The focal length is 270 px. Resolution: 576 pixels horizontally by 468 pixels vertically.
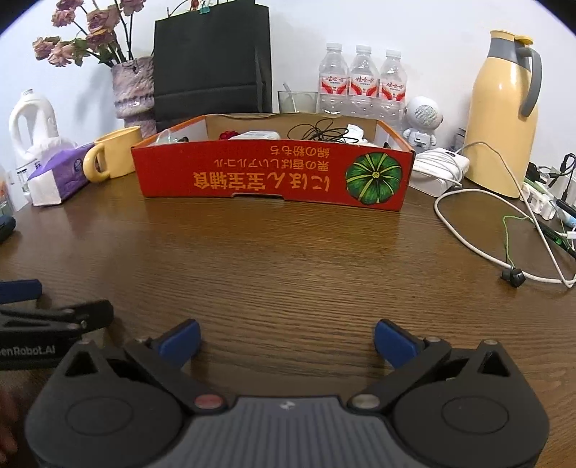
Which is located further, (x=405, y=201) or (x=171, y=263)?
(x=405, y=201)

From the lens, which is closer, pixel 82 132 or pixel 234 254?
pixel 234 254

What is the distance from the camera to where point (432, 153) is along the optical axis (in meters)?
0.37

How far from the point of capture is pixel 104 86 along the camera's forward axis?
55.6cm

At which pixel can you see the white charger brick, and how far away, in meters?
(437, 169), 0.318 meters

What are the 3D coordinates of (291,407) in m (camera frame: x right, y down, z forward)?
(0.000, 0.034, 0.054)

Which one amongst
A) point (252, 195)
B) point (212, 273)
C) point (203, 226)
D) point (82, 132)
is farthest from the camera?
point (82, 132)

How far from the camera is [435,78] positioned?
0.44m

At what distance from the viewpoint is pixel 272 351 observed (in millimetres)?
150

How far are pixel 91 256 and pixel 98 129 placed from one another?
74.5 cm

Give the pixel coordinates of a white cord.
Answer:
(477, 251)

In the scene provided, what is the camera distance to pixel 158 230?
0.25 metres

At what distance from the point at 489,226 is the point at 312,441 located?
339 mm

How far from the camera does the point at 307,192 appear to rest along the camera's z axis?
0.28 m

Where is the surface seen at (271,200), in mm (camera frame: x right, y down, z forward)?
(-20, -65, 294)

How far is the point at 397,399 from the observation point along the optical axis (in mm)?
58

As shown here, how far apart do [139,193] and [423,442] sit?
39.5cm

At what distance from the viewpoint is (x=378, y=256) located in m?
0.22

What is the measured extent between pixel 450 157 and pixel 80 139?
3.596 ft
